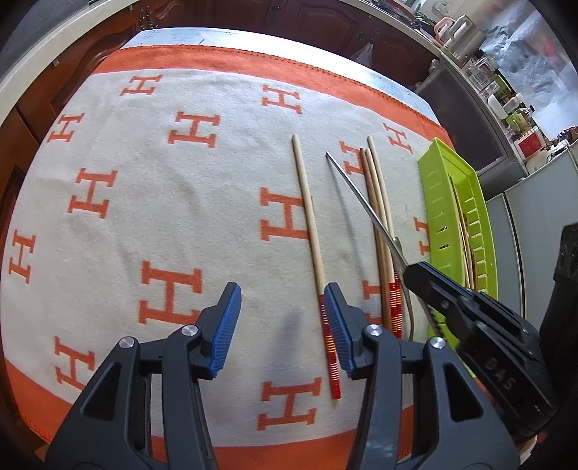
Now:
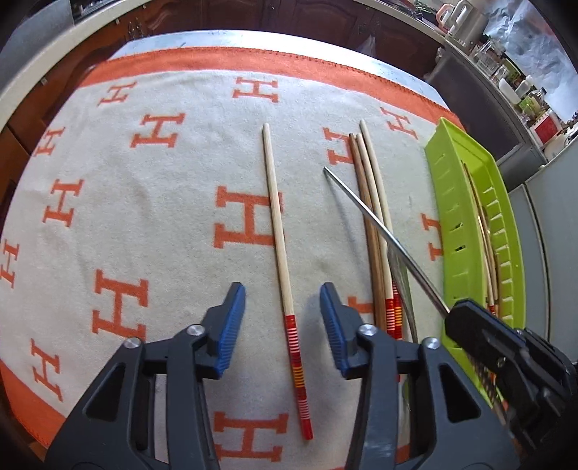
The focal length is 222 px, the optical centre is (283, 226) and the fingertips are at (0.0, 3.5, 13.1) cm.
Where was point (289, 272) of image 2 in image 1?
[322, 260]
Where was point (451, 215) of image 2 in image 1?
[438, 220]
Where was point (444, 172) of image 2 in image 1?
[434, 184]
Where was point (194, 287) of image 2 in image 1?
[246, 274]
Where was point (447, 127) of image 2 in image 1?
[439, 146]
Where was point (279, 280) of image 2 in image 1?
[314, 266]
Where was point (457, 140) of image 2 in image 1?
[446, 157]
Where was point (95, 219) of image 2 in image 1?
[138, 211]
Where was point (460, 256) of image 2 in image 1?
[443, 253]
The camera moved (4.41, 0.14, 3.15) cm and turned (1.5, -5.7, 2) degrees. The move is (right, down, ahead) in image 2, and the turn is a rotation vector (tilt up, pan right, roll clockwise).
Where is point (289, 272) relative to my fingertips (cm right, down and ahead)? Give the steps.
In image 1: (322, 260)
Lens distortion: small
Corrected for the turn = (322, 260) rotated by (-1.5, 5.7, -2) degrees = (347, 265)
Parallax in x = 347 - 289 = 58 px
Pixels from centre = 347 - 283 = 64 px
Depth = (focal length * move right - pixels from centre * move ahead) / parallax = (222 * 4.41 - 64 * 3.15) / 58 = (979.02 - 201.6) / 58 = 777.42 / 58 = 13.4 cm
Right of the camera = (x - centre x) * depth / focal length = (289 - 283) * 13.4 / 222 = 0.4 cm
Down from the camera = (y - centre y) * depth / focal length = (272 - 226) * 13.4 / 222 = 2.8 cm
Offset = (right, down, depth) - fingertips = (0.4, 2.8, 13.4) - (0.0, 3.5, 13.1) = (0.4, -0.7, 0.3) cm
Would closing now pinch that exact spot? maybe
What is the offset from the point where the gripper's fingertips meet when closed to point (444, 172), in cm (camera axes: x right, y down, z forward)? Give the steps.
In image 1: (434, 184)
Lens distortion: large, but it mostly cancels out here
Corrected for the turn = (434, 184) rotated by (-1.5, 5.7, -2) degrees = (466, 181)
Parallax in x = 466 - 444 = 22 px
Pixels from centre = 466 - 283 = 183 px
Depth = (focal length * move right - pixels from centre * move ahead) / parallax = (222 * 4.41 - 183 * 3.15) / 22 = (979.02 - 576.45) / 22 = 402.57 / 22 = 18.3 cm
Right of the camera: about 17.0 cm
Down from the camera: about -5.7 cm
Offset = (right, down, depth) - fingertips = (17.0, -5.7, 18.3) - (0.0, 3.5, 13.1) = (17.0, -9.2, 5.2) cm
Would closing now pinch that exact spot? no
